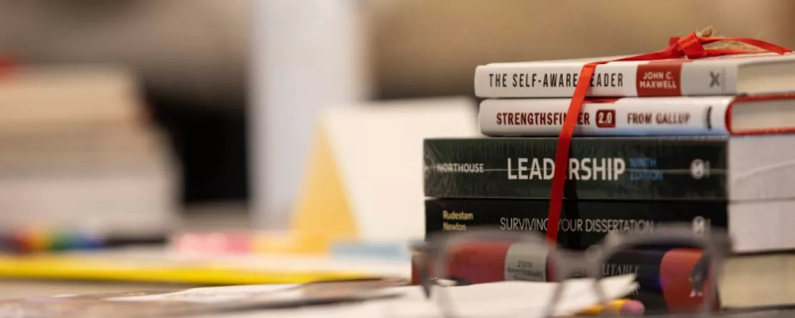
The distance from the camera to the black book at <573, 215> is 4 ft.
